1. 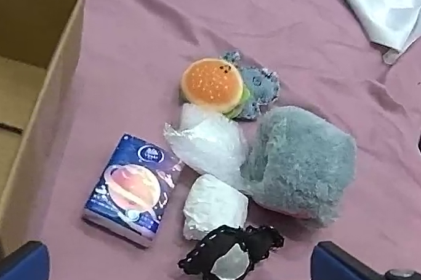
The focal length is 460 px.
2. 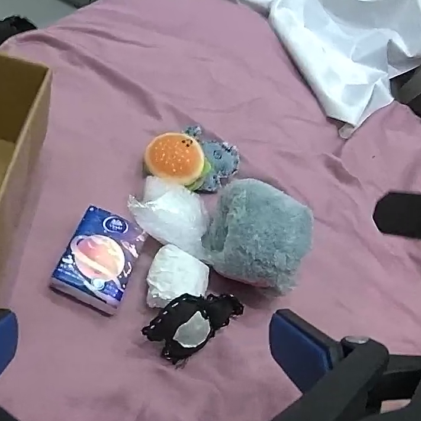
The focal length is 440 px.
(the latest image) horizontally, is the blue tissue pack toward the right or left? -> left
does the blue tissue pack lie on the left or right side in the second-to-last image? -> left
